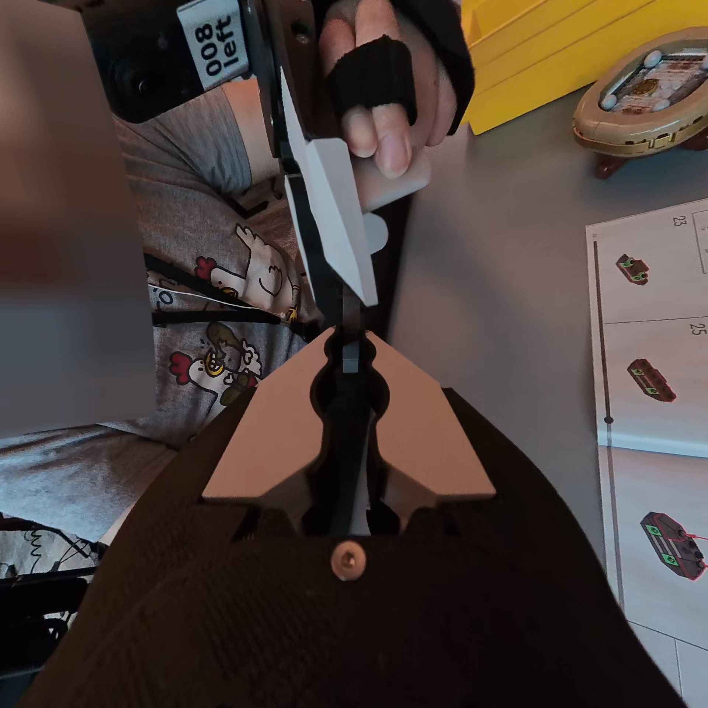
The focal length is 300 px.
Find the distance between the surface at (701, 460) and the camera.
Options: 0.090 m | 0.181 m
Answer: 0.181 m
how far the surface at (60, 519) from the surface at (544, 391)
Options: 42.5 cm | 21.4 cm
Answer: 42.5 cm
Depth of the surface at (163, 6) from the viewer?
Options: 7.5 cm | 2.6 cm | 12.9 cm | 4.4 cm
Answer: 12.9 cm
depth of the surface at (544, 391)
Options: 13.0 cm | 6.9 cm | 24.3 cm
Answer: 24.3 cm
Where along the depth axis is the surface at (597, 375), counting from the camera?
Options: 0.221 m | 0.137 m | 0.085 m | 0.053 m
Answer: 0.221 m
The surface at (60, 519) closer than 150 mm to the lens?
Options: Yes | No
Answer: No
